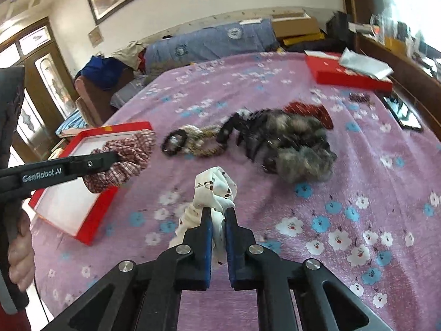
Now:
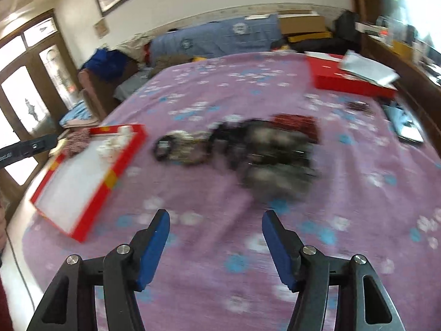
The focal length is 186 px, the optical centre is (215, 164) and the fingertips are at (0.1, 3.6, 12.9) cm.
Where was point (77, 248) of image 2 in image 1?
[83, 250]
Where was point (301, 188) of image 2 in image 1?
[324, 169]
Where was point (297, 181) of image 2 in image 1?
[320, 162]
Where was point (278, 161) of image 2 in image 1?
[300, 144]
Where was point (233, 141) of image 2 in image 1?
[249, 130]
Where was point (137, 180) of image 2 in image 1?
[148, 176]
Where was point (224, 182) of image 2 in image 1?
[242, 170]
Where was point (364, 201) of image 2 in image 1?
[379, 181]
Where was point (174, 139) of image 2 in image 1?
[186, 133]
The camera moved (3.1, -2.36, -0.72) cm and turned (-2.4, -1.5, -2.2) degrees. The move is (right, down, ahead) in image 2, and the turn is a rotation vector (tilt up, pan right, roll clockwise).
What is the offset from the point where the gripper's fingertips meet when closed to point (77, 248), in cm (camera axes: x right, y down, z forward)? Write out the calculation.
Match in image 1: (83, 250)
Lens distortion: too large to triangulate
Depth ≈ 21.6 cm
Right of the camera ≈ -22.5 cm
Down from the camera ≈ 13.6 cm
Offset = (right, down, depth) - fingertips = (-22.5, 13.6, 21.6) - (0.1, 3.6, 12.9) = (-22.6, 10.0, 8.7) cm
Between the fingers? no
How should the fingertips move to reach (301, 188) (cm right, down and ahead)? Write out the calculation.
Match in image 1: (324, 169)
Lens distortion: too large to triangulate
Depth ≈ 18.1 cm
Right of the camera ≈ 9.1 cm
Down from the camera ≈ 2.5 cm
Offset = (right, down, depth) - fingertips = (9.1, 2.5, 18.1) - (0.1, 3.6, 12.9) = (9.0, -1.1, 5.2) cm
Between the fingers? no
